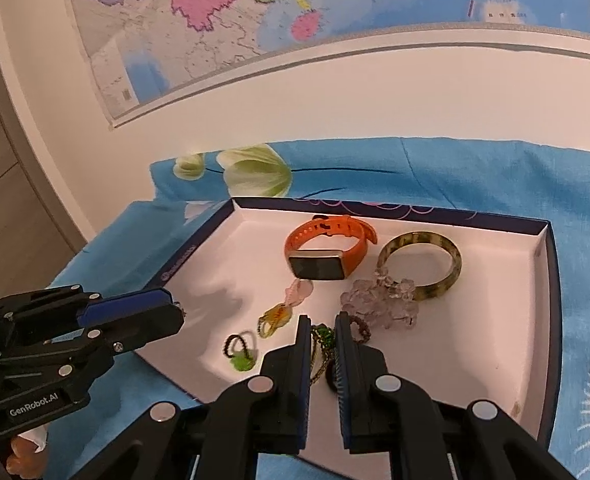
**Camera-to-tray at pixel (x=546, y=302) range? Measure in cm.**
14 cm

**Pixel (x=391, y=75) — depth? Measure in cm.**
26 cm

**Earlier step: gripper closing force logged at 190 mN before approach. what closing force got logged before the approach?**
190 mN

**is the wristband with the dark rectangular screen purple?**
No, it's orange.

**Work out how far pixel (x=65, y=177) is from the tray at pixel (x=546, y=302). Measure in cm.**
141 cm

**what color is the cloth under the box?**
The cloth is blue.

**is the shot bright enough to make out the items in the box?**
Yes, the indoor lighting is a bit soft but the items are clear enough to make out.

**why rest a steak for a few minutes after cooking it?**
Resting lets the juices settle so less runs out when you cut it.

